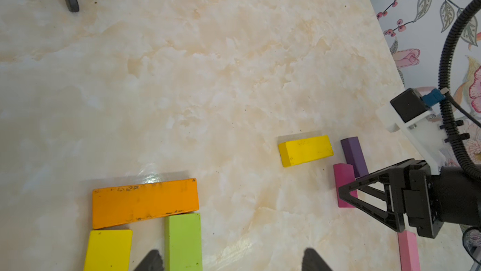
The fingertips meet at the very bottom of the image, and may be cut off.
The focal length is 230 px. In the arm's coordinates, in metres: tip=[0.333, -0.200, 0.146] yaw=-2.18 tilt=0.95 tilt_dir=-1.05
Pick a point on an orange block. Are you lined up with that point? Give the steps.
Orange block: at (128, 204)
Spot straight below the gripper: (157, 243)
Offset right in the image ≈ -0.029 m
Offset up in the image ≈ 0.030 m
Image right, in the arm's axes = (cos(yaw), sin(yaw)) = (cos(-2.18), sin(-2.18)) = (-0.572, -0.820)
Image up, in the arm's axes = (-sin(yaw), cos(yaw)) = (0.820, -0.572)
Move = offset right × image right + offset up × image up = -0.029 × (-0.572, -0.820) + 0.030 × (0.820, -0.572) = (0.041, 0.007) m
Target = tip + move = (0.333, -0.200) + (0.041, 0.007) = (0.374, -0.193) m
Length of the move = √(0.041² + 0.007²) = 0.042 m
Lined up (within 0.02 m)? 0.042 ≥ 0.02, so no
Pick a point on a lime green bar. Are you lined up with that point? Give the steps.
Lime green bar: at (183, 262)
Spot straight below the gripper: (157, 243)
Offset right in the image ≈ 0.021 m
Offset up in the image ≈ -0.014 m
Image right, in the arm's axes = (cos(yaw), sin(yaw)) = (cos(-2.18), sin(-2.18)) = (-0.572, -0.820)
Image up, in the arm's axes = (-sin(yaw), cos(yaw)) = (0.820, -0.572)
Move = offset right × image right + offset up × image up = 0.021 × (-0.572, -0.820) + (-0.014) × (0.820, -0.572) = (-0.023, -0.009) m
Target = tip + move = (0.333, -0.200) + (-0.023, -0.009) = (0.310, -0.209) m
Length of the move = √((-0.023)² + (-0.009)²) = 0.025 m
Lined up (within 0.02 m)? 0.025 ≥ 0.02, so no
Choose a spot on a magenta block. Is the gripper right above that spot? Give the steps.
Magenta block: at (409, 255)
Spot straight below the gripper: (157, 243)
Offset right in the image ≈ 0.398 m
Offset up in the image ≈ -0.032 m
Image right, in the arm's axes = (cos(yaw), sin(yaw)) = (cos(-2.18), sin(-2.18)) = (-0.572, -0.820)
Image up, in the arm's axes = (-sin(yaw), cos(yaw)) = (0.820, -0.572)
Move = offset right × image right + offset up × image up = 0.398 × (-0.572, -0.820) + (-0.032) × (0.820, -0.572) = (-0.254, -0.308) m
Target = tip + move = (0.333, -0.200) + (-0.254, -0.308) = (0.079, -0.508) m
Length of the move = √((-0.254)² + (-0.308)²) = 0.399 m
Lined up (within 0.02 m)? 0.399 ≥ 0.02, so no
